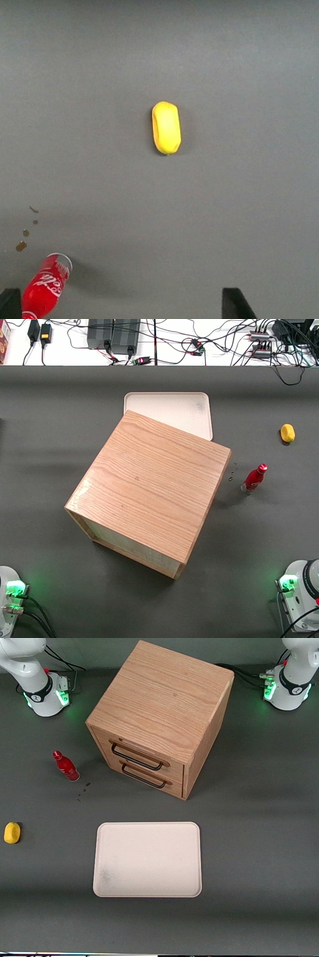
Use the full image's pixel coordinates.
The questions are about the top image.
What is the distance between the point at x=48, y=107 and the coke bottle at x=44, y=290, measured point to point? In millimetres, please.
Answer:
292 millimetres
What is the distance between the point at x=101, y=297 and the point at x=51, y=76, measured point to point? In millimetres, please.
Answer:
403 millimetres
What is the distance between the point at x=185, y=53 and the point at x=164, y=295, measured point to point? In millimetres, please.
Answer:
430 millimetres
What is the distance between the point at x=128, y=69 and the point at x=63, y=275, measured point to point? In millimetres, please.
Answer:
360 millimetres
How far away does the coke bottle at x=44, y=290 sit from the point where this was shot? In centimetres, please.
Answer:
48.1 centimetres
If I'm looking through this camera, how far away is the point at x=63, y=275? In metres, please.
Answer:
0.553 metres
